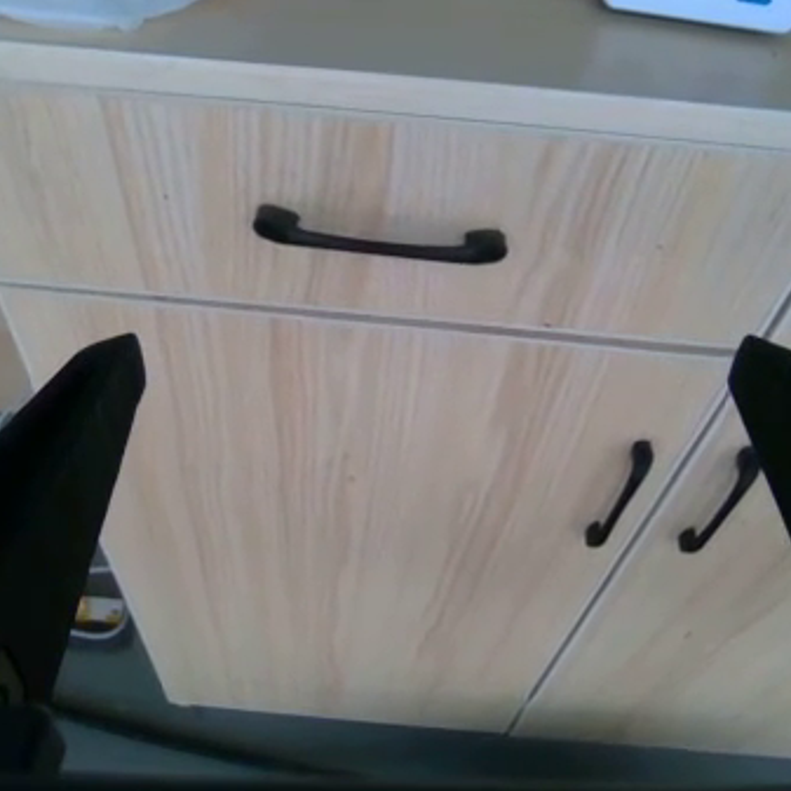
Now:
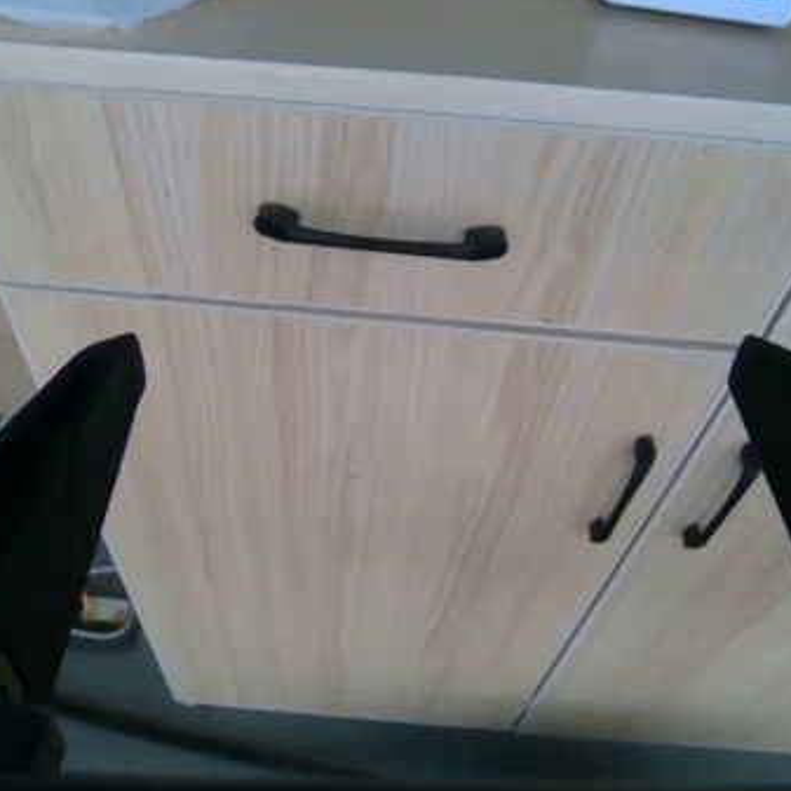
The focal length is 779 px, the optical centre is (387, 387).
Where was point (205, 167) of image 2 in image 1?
[204, 169]
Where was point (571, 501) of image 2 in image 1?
[568, 504]
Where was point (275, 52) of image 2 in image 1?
[276, 54]
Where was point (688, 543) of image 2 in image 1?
[685, 547]
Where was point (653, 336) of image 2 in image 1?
[652, 341]
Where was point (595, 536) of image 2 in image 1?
[591, 540]
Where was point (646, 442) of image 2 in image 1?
[644, 446]
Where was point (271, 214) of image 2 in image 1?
[269, 217]
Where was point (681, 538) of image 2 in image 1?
[678, 542]
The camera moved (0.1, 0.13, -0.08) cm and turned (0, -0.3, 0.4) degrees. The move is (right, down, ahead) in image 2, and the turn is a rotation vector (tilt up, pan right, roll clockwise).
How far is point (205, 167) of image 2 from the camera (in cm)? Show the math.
Same point in image 1: (204, 169)
Lens distortion: small
With the camera's turn undone = (204, 169) rotated by (0, 0.3, -0.4) degrees = (207, 171)
Shift in y = 171 - 167 = 4 px, too small to triangulate
Depth by eye ≈ 35.6 cm
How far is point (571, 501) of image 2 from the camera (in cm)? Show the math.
Same point in image 1: (568, 504)
Lens distortion: small
With the camera's turn undone = (568, 504) rotated by (0, 0.3, -0.4) degrees = (573, 503)
Shift in x = 573 - 571 = 2 px, too small to triangulate
Depth by eye ≈ 55.1 cm
